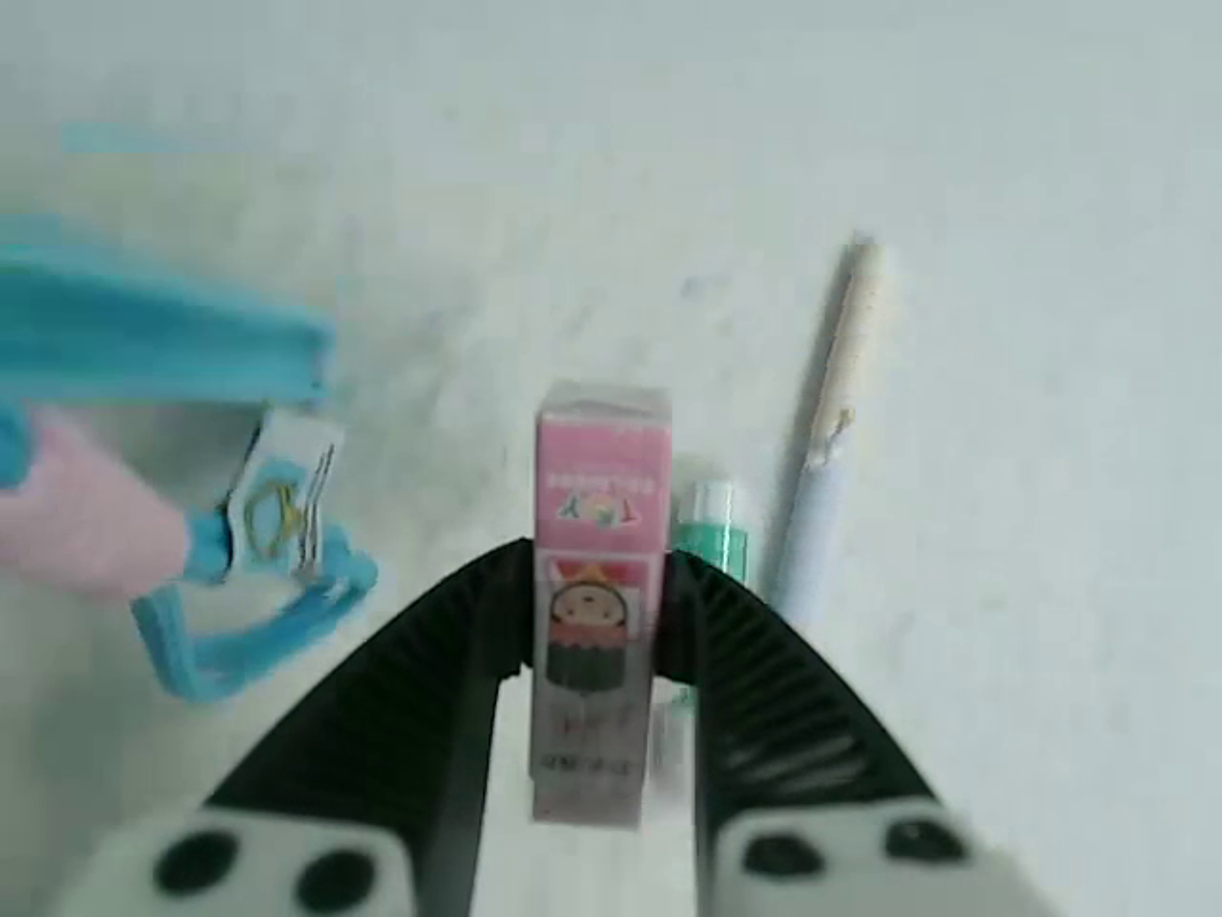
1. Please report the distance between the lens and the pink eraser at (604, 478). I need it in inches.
The distance from the camera to the pink eraser at (604, 478) is 4.8 inches.
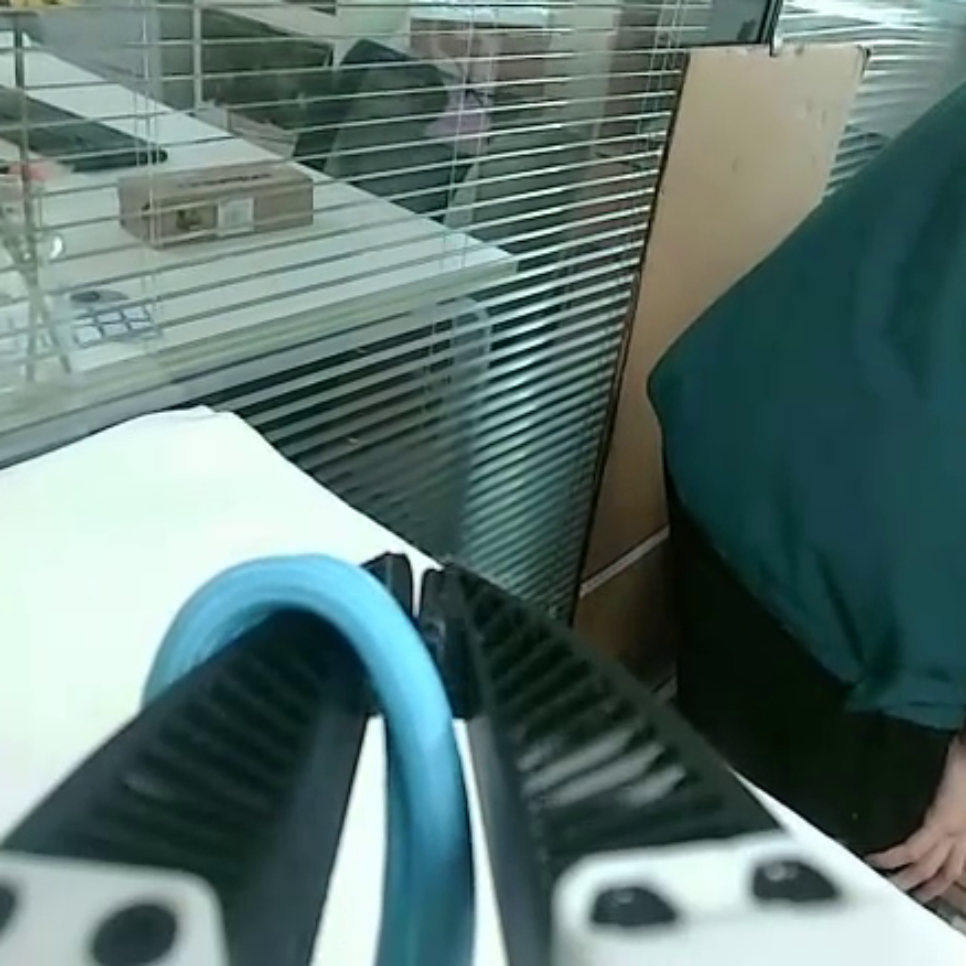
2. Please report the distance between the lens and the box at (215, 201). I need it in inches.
The distance from the camera to the box at (215, 201) is 29.8 inches.
